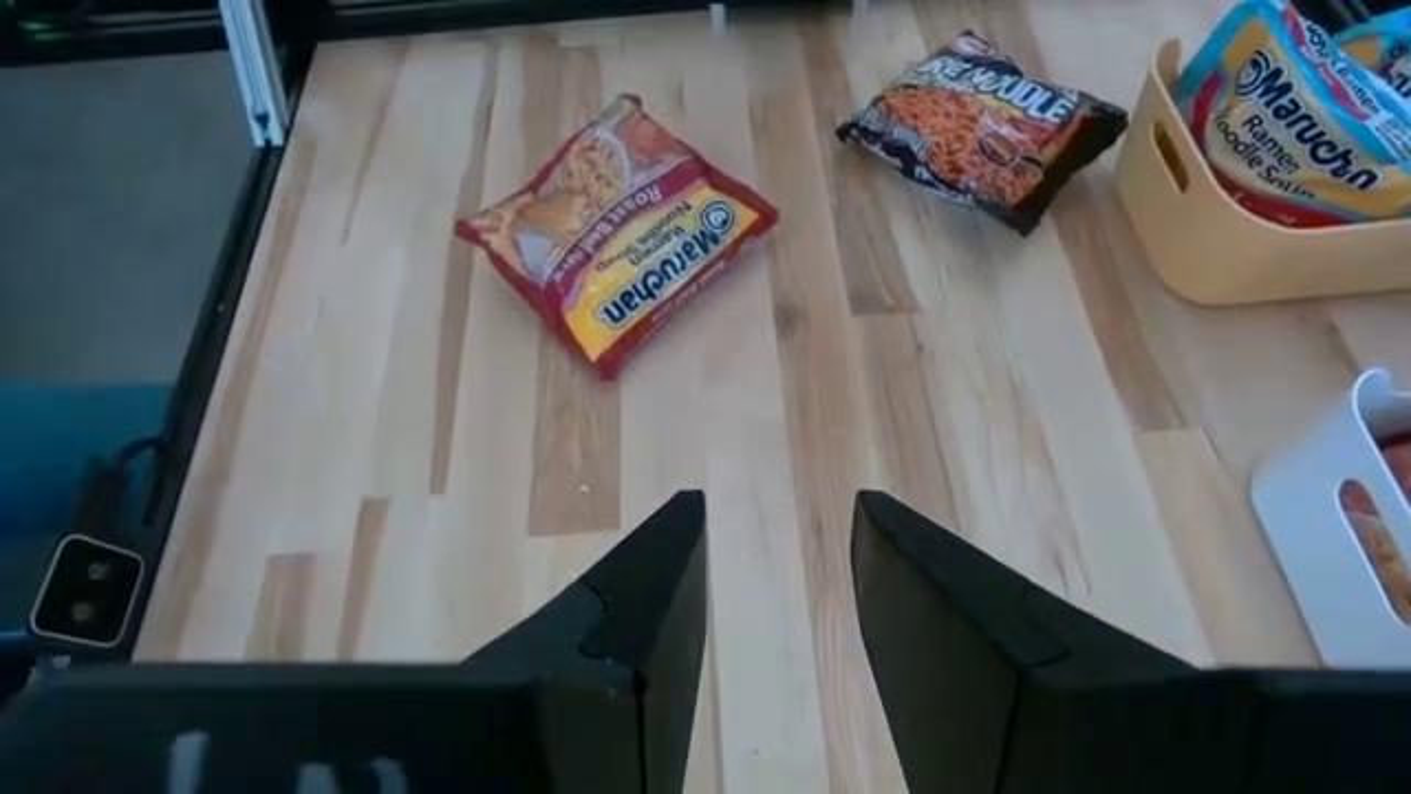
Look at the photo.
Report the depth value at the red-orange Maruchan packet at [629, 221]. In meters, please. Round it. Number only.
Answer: 0.40
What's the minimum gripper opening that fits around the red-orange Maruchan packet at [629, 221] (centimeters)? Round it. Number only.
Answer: 13
